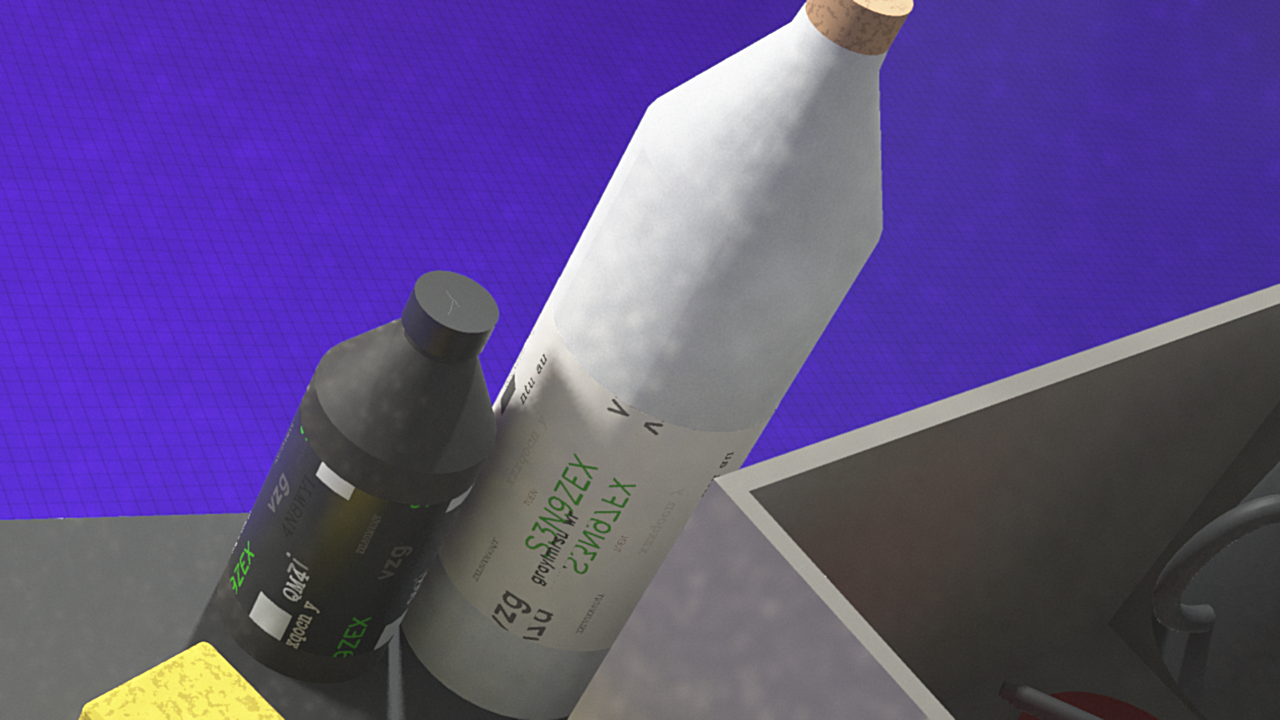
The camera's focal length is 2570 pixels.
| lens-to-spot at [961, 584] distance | 95.0 cm |
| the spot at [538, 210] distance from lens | 231.3 cm |
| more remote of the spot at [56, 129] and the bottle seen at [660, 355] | the spot at [56, 129] |
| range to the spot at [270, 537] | 89.6 cm |
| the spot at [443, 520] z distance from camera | 88.8 cm |
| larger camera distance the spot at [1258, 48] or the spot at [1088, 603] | the spot at [1258, 48] |
